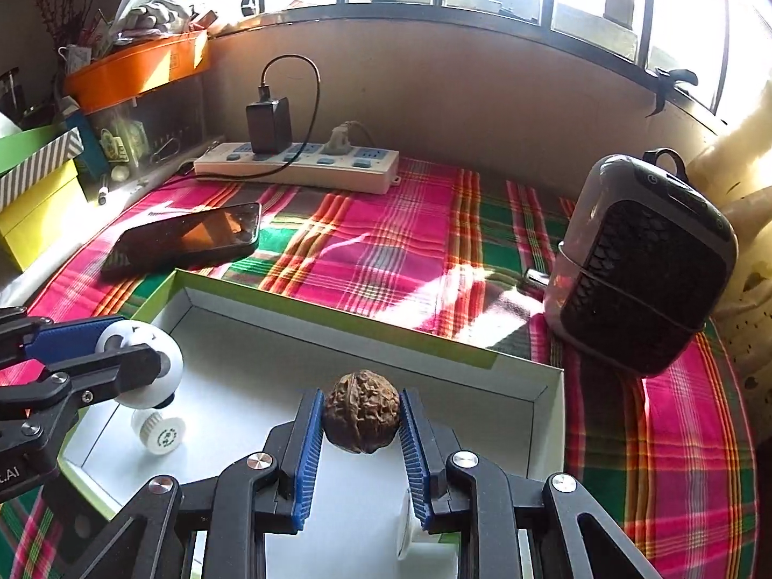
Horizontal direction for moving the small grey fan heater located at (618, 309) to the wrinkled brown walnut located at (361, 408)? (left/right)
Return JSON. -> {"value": "left"}
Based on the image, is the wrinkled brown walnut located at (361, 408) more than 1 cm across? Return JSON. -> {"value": true}
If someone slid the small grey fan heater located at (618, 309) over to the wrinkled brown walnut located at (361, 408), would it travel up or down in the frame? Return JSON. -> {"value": "down"}
